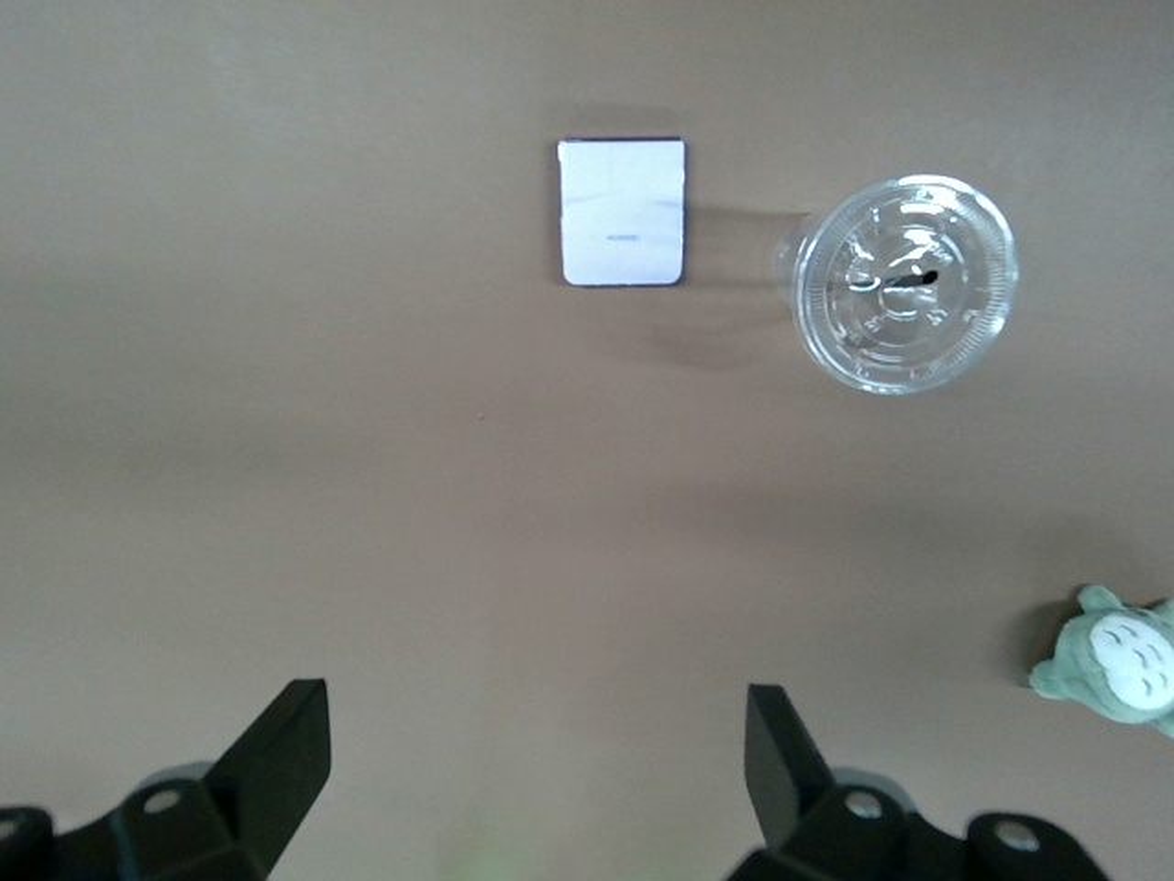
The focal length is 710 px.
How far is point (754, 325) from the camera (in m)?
0.467
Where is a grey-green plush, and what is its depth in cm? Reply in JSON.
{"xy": [1110, 661], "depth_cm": 48.0}
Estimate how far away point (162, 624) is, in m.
0.546
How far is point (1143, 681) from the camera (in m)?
0.474
